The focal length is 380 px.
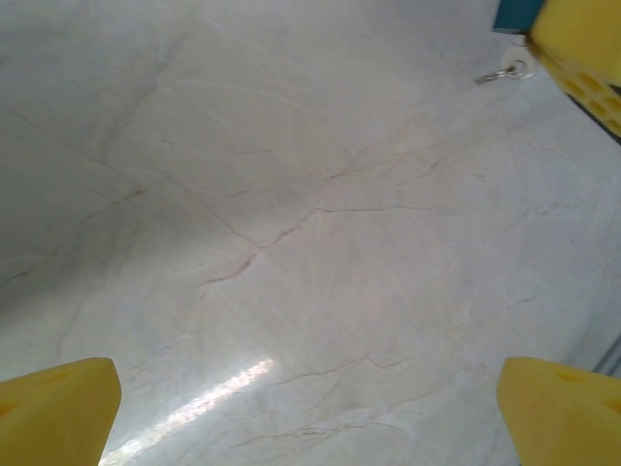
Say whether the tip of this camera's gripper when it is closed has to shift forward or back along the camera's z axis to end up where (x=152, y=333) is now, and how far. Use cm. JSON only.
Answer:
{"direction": "forward", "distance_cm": 5.6}

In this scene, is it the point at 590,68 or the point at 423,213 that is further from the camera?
the point at 423,213

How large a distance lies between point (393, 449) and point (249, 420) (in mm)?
99

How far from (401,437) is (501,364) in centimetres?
10.7

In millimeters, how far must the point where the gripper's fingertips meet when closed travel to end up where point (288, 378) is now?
96

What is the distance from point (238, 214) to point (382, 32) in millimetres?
138

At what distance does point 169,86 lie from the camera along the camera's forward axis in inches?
6.01

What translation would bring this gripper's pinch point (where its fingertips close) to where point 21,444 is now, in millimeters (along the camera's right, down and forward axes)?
(-49, 0, -29)

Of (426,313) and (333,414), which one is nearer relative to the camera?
(333,414)

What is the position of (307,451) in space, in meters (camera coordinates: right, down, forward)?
(0.001, 0.108, 0.187)

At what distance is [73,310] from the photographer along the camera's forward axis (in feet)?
0.44

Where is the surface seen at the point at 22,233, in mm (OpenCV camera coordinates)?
(-95, 0, 127)

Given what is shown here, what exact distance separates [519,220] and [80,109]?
11.62 inches

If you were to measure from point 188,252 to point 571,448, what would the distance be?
0.440ft

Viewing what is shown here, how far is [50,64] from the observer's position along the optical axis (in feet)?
0.43

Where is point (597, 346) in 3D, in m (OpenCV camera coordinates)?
(0.287, 0.110, 0.370)

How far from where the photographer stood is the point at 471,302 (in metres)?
0.26

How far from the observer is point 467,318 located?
258 mm

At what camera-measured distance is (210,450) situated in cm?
16.1

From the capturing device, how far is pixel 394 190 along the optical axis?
0.22m

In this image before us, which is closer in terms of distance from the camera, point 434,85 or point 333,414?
point 333,414

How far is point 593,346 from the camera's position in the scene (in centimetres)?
36.4

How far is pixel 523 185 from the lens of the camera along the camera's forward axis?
11.69 inches

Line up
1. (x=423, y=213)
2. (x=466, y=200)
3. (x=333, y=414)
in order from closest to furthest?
(x=333, y=414) < (x=423, y=213) < (x=466, y=200)

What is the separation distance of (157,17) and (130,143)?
0.05 metres

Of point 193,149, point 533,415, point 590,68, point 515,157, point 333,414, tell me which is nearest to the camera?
point 533,415

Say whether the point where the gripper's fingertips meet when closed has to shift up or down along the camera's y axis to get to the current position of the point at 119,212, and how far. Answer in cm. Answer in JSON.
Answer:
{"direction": "up", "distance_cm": 4.3}
